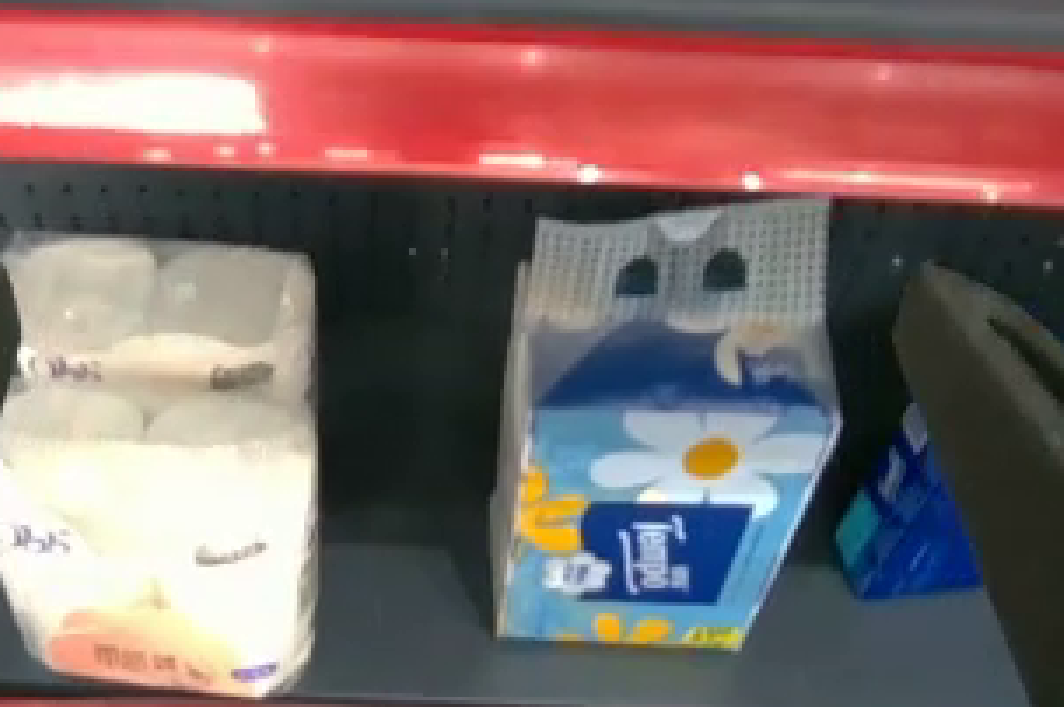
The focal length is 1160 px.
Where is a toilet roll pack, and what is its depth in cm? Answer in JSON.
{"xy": [152, 470], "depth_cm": 53.1}
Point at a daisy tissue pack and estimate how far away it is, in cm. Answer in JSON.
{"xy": [673, 414], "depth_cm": 49.2}
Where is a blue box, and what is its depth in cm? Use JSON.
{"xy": [901, 537], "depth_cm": 61.5}
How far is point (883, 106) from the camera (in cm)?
30.0
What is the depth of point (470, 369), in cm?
76.5
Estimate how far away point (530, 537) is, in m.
0.559
